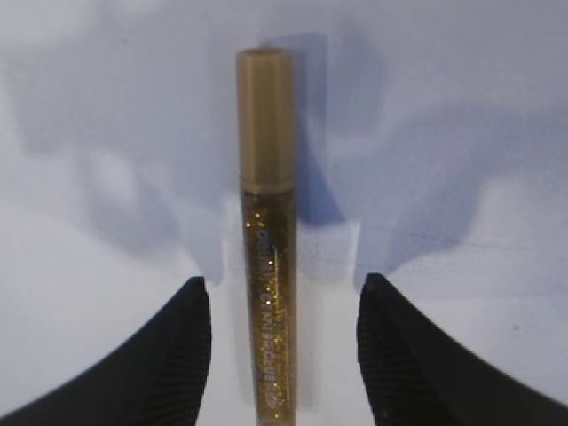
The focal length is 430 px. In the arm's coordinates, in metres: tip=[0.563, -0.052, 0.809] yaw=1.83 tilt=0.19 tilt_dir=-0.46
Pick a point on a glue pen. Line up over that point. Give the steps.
Glue pen: pixel (268, 257)
Spot straight below the gripper: (281, 287)
Gap right in the picture: about -0.003 m
Gap up in the picture: about 0.010 m
Picture right, in the arm's axes = (cos(yaw), sin(yaw)) = (cos(1.83), sin(1.83)) = (-0.256, 0.967)
Picture up, in the arm's axes = (-sin(yaw), cos(yaw)) = (-0.967, -0.256)
Move = gap right * picture right + gap up * picture up = -0.003 * (-0.256, 0.967) + 0.010 * (-0.967, -0.256) = (-0.009, -0.005) m
New position = tip + move = (0.563, -0.052) + (-0.009, -0.005) = (0.554, -0.057) m
Distance to move = sqrt((-0.009)^2 + (-0.005)^2) = 0.010 m
Lined up before the move (within 0.02 m)? 0.010 < 0.02, so yes
